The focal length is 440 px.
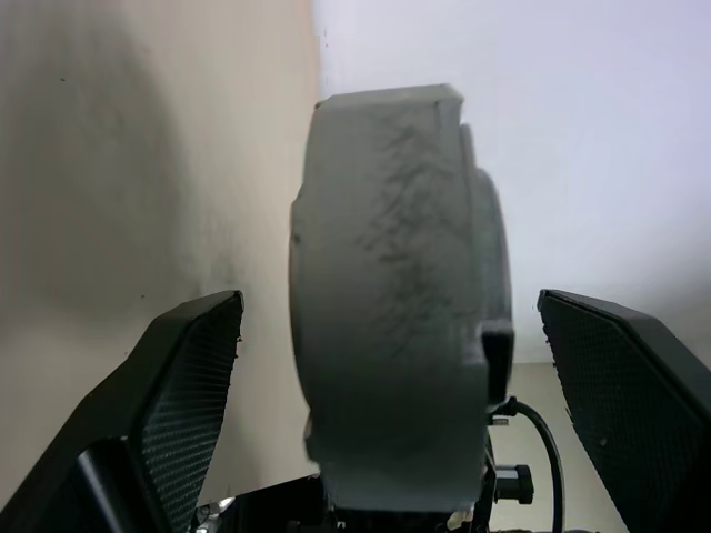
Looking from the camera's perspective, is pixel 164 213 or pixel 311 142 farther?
pixel 164 213

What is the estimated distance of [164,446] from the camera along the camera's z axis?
0.064m

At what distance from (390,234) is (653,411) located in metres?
0.048

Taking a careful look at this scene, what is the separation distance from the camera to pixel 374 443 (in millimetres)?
72

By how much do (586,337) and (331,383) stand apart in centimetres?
5.0

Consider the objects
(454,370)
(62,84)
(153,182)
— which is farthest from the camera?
(153,182)

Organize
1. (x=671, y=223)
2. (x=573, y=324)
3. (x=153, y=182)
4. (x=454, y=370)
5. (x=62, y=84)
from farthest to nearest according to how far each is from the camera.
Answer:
(x=671, y=223)
(x=153, y=182)
(x=62, y=84)
(x=573, y=324)
(x=454, y=370)

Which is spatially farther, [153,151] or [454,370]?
[153,151]

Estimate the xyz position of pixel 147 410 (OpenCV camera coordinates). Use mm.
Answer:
(-29, 20, 60)

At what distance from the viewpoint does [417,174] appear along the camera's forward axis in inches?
3.05

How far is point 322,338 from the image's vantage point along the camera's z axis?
0.073m

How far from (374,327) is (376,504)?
0.133 feet

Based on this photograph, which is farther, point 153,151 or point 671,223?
point 671,223

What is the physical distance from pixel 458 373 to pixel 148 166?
135 millimetres

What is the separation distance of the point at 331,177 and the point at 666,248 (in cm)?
95.9

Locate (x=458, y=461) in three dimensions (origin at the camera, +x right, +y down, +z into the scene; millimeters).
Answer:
(17, 32, 71)

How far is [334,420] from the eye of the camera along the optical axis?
0.237ft

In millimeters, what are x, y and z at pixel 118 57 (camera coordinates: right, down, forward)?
(-77, -69, 142)

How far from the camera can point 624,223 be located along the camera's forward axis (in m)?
0.792

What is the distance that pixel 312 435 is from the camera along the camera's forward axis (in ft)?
0.251

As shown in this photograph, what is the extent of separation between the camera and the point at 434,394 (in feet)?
0.224

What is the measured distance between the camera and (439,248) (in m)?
0.072
